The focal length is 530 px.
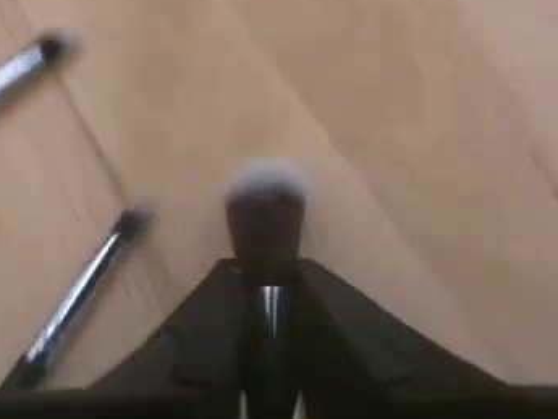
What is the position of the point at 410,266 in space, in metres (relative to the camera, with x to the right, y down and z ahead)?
(0.024, 0.010, 0.099)

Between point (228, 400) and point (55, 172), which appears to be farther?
point (55, 172)

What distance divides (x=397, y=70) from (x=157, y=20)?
53 millimetres

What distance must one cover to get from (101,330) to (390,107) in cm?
7.3

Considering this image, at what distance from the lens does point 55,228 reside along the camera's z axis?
97 millimetres

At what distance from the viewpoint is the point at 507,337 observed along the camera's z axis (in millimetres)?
97

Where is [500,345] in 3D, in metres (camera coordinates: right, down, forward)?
(0.038, 0.024, 0.097)

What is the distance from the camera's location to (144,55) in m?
0.111

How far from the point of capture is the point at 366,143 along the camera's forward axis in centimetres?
10.9

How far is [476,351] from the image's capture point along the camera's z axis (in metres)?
0.097

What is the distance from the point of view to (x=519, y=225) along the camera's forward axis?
0.102 m

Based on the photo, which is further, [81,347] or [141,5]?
[141,5]

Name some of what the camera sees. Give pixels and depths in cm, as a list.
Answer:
- makeup brush (266, 214): 10.1 cm

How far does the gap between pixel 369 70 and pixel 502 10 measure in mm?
33

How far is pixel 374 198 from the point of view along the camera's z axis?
4.17 inches

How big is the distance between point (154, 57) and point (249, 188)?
0.120ft

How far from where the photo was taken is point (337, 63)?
0.370ft

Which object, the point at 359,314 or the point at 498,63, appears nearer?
the point at 359,314
